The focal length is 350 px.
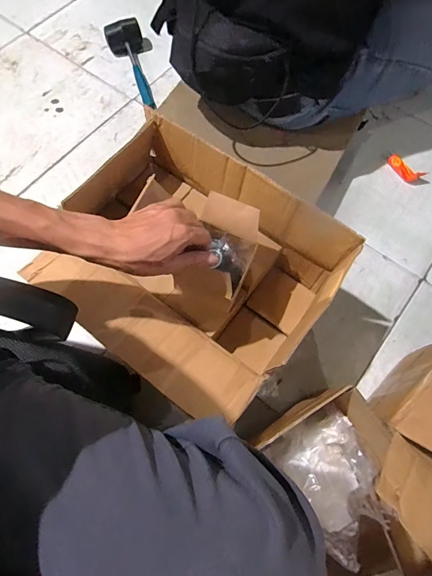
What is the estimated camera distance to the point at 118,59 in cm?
92.3

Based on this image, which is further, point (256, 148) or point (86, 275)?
point (256, 148)

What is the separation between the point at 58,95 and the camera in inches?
34.23

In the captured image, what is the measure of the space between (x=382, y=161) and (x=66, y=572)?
904mm

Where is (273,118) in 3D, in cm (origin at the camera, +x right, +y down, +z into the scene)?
(11.2, -33.0, 69.0)

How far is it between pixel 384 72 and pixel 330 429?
0.64 meters

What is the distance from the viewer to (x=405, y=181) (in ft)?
2.59

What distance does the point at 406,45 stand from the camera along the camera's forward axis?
0.64 m

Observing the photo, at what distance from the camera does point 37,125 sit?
2.750 feet

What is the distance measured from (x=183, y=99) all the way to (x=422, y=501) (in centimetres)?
81.1

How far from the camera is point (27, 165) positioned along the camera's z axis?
0.81m

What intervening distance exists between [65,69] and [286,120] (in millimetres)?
617

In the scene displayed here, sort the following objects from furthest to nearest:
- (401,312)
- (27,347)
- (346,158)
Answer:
(346,158), (401,312), (27,347)

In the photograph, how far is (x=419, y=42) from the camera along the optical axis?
652 mm

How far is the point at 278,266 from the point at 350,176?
1.097ft

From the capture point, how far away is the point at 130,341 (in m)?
0.48

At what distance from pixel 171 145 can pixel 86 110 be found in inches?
17.91

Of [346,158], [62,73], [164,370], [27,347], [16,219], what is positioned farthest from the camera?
[62,73]

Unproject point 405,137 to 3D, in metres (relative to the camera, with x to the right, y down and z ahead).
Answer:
(0.451, -0.358, 0.853)

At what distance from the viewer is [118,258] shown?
36.8 cm

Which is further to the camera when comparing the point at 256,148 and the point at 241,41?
the point at 256,148

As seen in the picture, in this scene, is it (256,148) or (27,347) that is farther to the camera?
(256,148)

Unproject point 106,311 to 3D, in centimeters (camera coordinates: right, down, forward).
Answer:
(-15.8, 3.4, 49.6)
